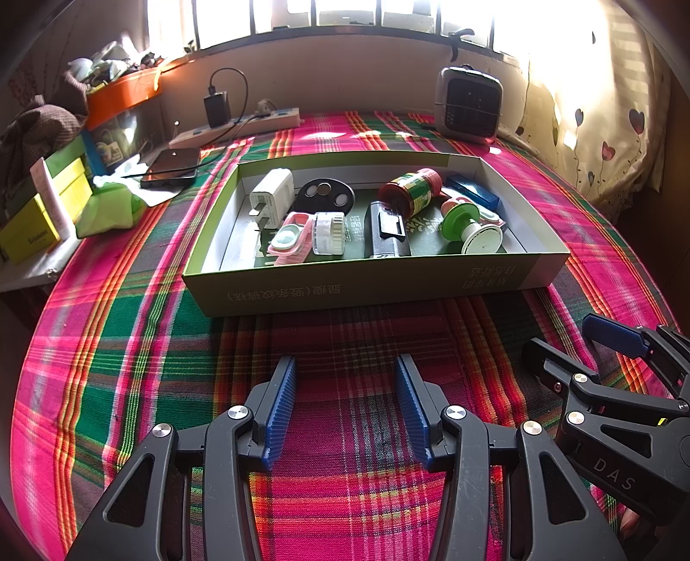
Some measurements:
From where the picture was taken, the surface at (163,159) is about 29.0 centimetres away.
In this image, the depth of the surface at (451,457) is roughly 6.1 centimetres.
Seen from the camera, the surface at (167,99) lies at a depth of 41.4 centimetres.
